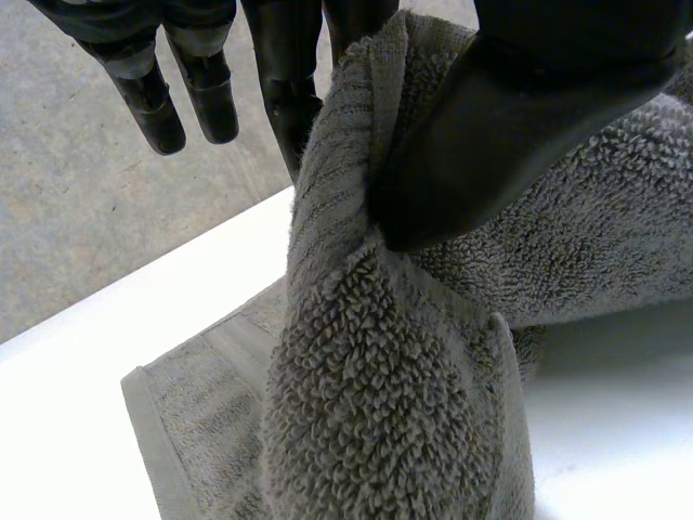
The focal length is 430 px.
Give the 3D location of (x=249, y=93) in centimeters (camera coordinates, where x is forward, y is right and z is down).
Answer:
(71.2, -16.5, -28.6)

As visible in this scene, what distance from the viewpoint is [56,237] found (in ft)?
2.037

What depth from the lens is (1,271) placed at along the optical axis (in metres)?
0.597

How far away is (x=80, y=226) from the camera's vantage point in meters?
0.632

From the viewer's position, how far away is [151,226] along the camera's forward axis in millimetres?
680

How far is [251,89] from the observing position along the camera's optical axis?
0.713 metres

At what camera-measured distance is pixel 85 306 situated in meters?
0.613

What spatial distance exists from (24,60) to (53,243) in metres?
0.249

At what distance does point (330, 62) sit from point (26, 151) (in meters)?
0.497

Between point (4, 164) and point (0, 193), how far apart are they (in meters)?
0.041

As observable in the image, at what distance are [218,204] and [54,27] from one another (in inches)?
12.59

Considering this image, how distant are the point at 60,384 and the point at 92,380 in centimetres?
5.0

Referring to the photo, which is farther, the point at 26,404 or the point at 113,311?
the point at 113,311

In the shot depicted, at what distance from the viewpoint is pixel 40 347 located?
1.753 feet

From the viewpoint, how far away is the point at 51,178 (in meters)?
0.604

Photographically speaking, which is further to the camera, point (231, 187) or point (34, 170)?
point (231, 187)

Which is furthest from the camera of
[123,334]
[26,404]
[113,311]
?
[113,311]

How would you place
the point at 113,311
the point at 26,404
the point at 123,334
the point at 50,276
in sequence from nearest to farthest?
1. the point at 26,404
2. the point at 123,334
3. the point at 113,311
4. the point at 50,276

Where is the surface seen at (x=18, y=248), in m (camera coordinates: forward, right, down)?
(0.601, -0.469, -0.021)

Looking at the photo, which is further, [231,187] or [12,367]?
[231,187]

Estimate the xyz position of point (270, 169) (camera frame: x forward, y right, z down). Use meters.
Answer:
(0.756, -0.138, -0.167)

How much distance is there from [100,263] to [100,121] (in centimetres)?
21.2

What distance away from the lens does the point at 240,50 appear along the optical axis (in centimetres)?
69.2
